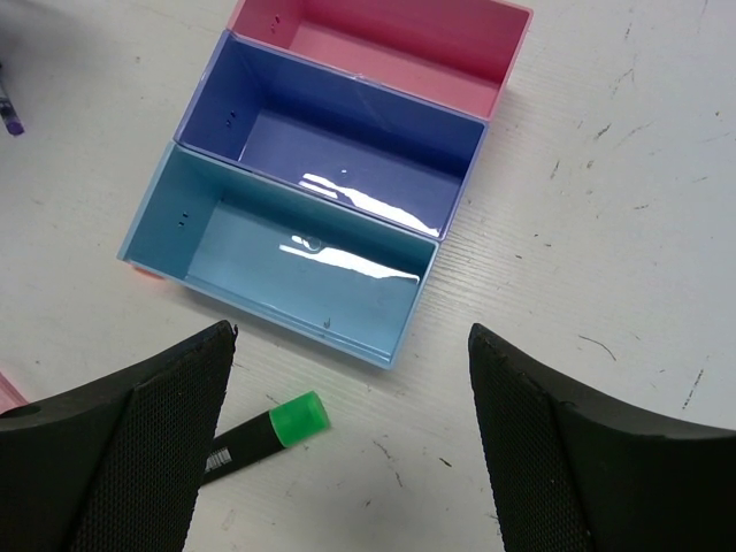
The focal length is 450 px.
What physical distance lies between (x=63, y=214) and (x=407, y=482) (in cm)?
31.8

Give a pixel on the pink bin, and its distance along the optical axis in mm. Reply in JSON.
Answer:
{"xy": [380, 46], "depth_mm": 334}

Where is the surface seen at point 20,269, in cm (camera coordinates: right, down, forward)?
(-26.1, -1.0, 33.3)

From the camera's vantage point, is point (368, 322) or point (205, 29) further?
point (205, 29)

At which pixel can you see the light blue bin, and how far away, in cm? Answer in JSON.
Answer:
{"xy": [288, 253], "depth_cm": 31.9}

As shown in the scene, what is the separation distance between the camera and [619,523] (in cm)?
6.3

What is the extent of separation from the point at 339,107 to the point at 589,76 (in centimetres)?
18.6

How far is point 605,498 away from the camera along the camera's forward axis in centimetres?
6.4

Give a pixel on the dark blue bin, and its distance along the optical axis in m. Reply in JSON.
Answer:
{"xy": [334, 138], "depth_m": 0.327}

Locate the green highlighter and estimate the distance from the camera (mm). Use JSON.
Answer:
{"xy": [270, 426], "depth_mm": 295}

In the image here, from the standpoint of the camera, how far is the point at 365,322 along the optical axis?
31.0 centimetres

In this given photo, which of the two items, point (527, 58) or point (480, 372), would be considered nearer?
point (480, 372)

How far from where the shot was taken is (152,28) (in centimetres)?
35.1

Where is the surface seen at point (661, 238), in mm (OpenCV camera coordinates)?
(203, -30, 309)

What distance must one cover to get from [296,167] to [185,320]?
13.6cm

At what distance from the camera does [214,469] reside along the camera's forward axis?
297 mm

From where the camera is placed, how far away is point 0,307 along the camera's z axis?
33.1cm

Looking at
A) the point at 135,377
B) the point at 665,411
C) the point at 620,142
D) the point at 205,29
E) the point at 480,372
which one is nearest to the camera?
the point at 135,377

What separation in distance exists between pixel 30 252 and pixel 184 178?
15.7 cm

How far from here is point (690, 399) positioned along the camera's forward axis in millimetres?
295

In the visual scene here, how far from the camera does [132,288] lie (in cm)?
32.7
